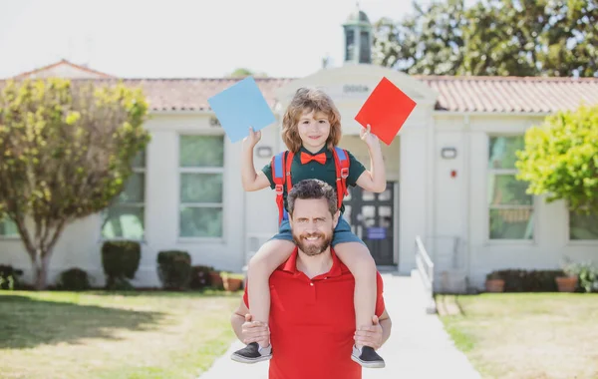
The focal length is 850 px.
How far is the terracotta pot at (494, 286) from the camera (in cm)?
1685.9
